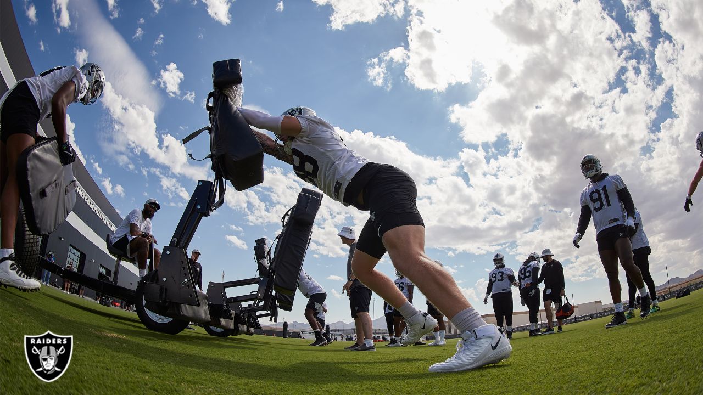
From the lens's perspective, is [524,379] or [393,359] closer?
[524,379]

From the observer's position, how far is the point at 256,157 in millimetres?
2627

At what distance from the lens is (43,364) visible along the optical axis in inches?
42.4

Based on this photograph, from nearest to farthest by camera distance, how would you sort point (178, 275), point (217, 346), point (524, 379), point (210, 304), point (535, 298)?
point (524, 379), point (178, 275), point (217, 346), point (210, 304), point (535, 298)

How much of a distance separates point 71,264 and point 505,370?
32845 mm

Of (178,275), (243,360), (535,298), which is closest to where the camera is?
(243,360)

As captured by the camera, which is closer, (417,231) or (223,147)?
(417,231)

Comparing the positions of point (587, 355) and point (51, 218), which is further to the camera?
point (51, 218)

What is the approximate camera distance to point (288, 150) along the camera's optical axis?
2914mm

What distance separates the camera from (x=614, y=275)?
17.1 ft

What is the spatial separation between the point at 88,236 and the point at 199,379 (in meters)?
35.8

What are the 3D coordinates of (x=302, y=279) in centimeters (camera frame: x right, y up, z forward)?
(-124, -209, 891)

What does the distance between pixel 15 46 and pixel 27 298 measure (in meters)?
23.9

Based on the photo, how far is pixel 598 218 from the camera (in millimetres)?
5371

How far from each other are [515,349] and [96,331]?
379 cm

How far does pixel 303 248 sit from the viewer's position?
5.64 meters

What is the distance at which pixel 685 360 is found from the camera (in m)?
1.24

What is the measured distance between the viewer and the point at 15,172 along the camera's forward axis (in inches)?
103

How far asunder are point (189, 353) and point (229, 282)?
10.7 ft

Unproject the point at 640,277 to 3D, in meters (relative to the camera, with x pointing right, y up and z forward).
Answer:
(4.23, -1.17, 5.11)

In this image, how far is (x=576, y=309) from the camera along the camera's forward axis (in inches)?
2382

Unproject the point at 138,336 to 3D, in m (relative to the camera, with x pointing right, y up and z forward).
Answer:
(-1.70, -1.11, 2.78)

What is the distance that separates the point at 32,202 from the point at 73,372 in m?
2.12
